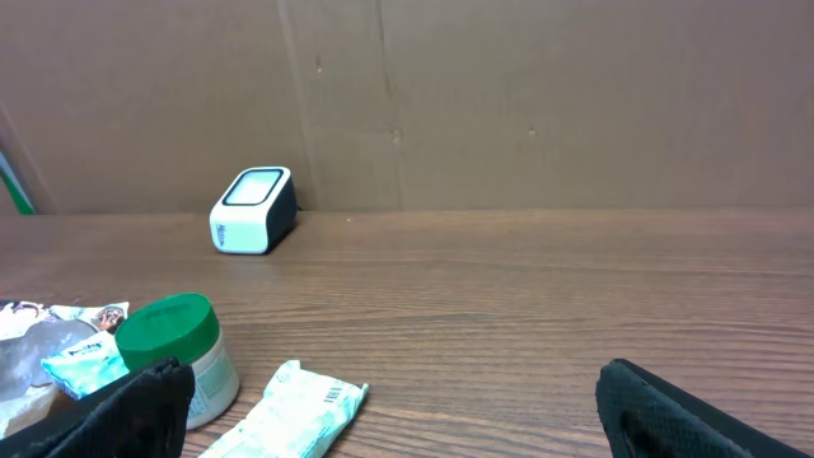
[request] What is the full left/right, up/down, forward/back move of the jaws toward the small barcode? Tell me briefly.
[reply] 52 mm left, 168 mm down and 158 mm forward from the fingertips.
